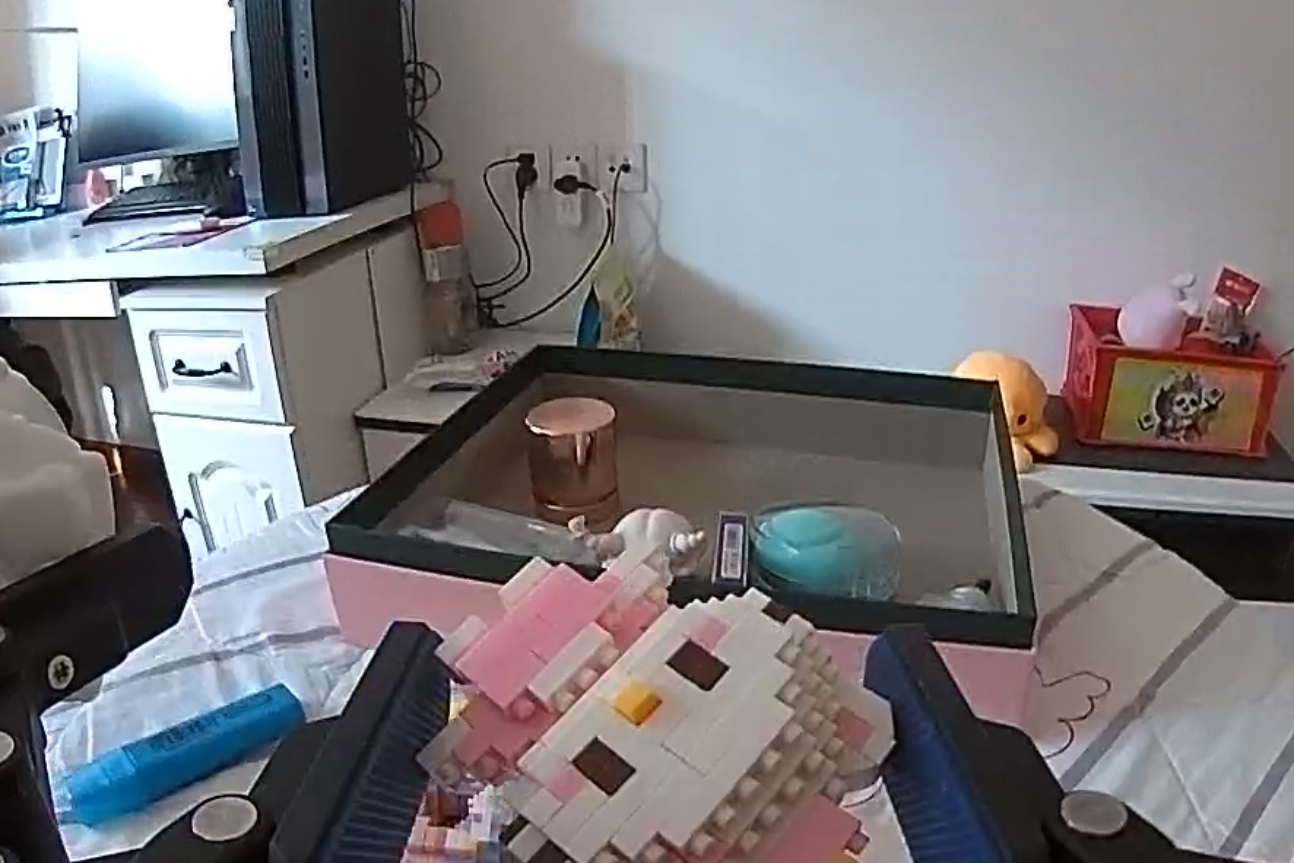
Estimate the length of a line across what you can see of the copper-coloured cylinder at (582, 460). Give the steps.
Physical span ≈ 4.6 cm
Opposite edges: (528, 463), (617, 459)
Span in the image = √((617 − 528)² + (463 − 459)²) = 89 px
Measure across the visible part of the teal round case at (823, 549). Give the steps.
Physical span ≈ 6.5 cm
Opposite edges: (754, 544), (900, 556)
Span in the image = √((900 − 754)² + (556 − 544)²) = 146 px
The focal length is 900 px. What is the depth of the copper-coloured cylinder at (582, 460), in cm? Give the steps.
Depth = focal length × physical span ÷ span in the image = 900 × 4.6 ÷ 89 = 46.5 cm
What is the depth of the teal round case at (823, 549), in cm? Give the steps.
Depth = focal length × physical span ÷ span in the image = 900 × 6.5 ÷ 146 = 40.1 cm
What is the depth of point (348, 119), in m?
1.325
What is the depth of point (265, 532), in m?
0.461
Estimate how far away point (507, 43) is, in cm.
148.1
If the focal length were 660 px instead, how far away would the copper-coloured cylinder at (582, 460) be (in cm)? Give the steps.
Depth = focal length × physical span ÷ span in the image = 660 × 4.6 ÷ 89 = 34.1 cm
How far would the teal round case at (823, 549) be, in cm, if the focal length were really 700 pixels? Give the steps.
Depth = focal length × physical span ÷ span in the image = 700 × 6.5 ÷ 146 = 31.2 cm
